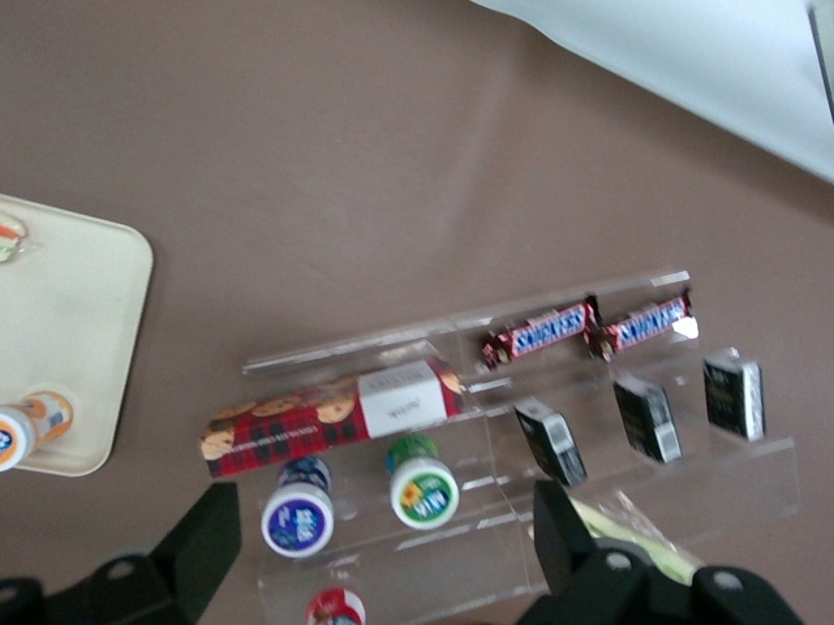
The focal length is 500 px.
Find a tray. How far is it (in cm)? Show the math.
Location: (78, 313)
Endpoints: (76, 214), (76, 474)
Apparent size = 474 − 214 = 260 px
Real size ≈ 27.0 cm
Distance = focal length × real size ÷ apparent size = 500 × 27.0 ÷ 260 = 51.9 cm
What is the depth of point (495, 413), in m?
0.588
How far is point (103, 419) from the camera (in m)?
0.523
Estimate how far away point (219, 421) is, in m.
0.484
